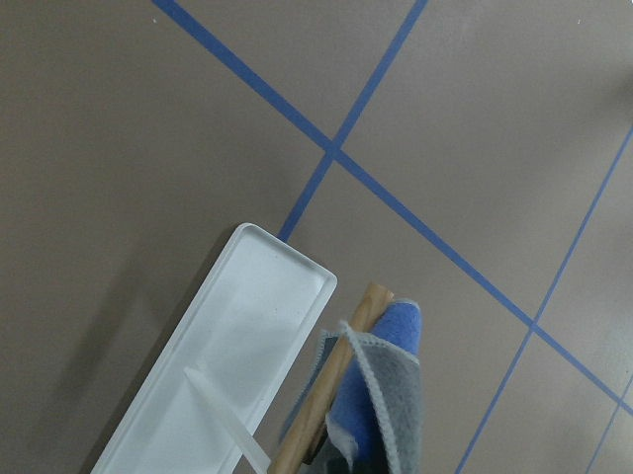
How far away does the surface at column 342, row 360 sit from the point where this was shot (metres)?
0.183 metres
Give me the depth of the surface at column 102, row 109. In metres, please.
0.277 metres
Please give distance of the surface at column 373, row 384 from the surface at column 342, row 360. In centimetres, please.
2.3 centimetres
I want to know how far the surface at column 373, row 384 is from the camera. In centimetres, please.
16.2 centimetres
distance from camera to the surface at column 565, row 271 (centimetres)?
61.8 centimetres
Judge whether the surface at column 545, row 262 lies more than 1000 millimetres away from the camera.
No
